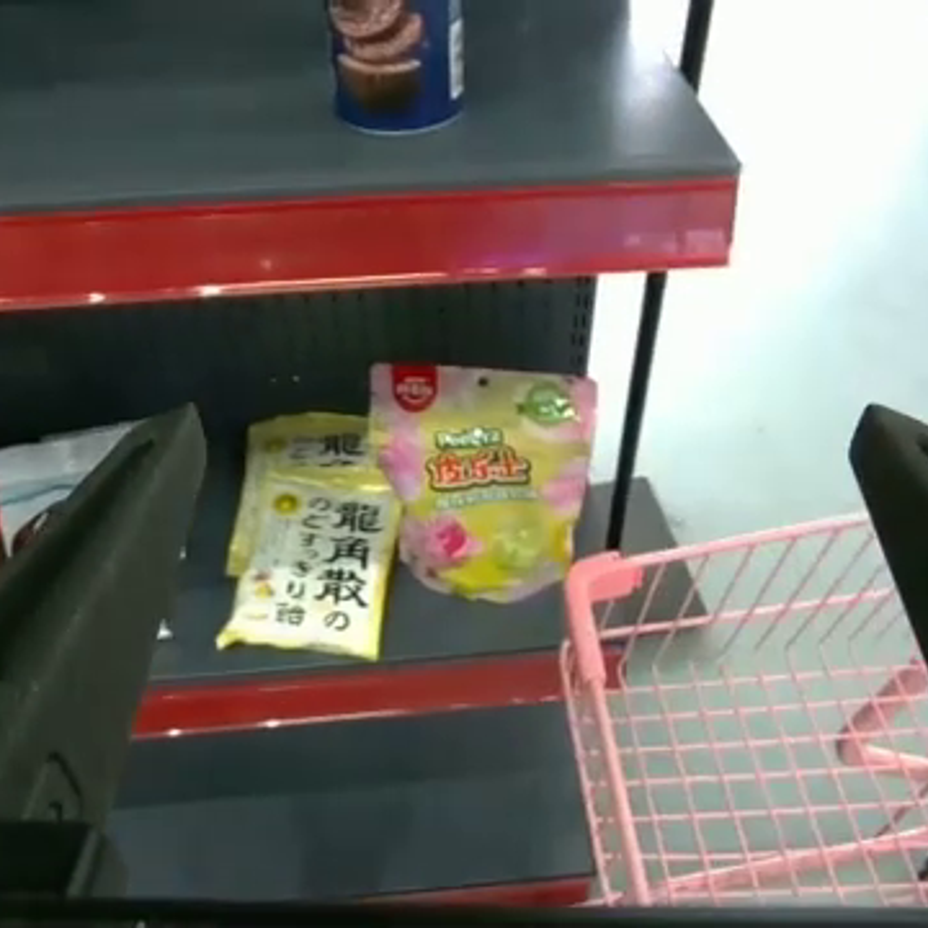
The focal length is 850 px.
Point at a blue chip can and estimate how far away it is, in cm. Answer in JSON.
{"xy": [418, 88], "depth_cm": 39.9}
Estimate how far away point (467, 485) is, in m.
0.663
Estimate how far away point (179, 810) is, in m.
0.993
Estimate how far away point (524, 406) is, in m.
0.632
